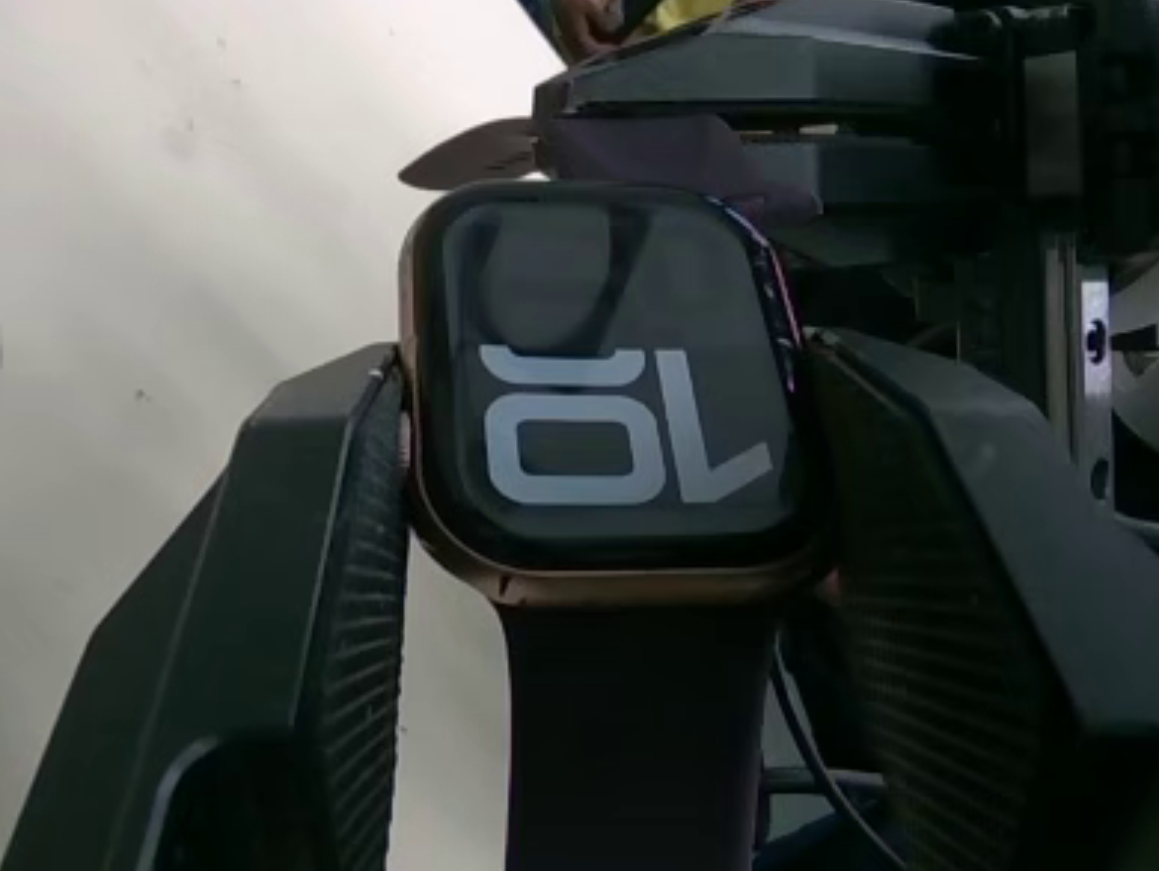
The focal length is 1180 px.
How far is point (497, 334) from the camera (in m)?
0.098
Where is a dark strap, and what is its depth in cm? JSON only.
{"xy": [634, 703], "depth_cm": 8.7}
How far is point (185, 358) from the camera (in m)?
0.222
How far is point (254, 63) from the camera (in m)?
0.319
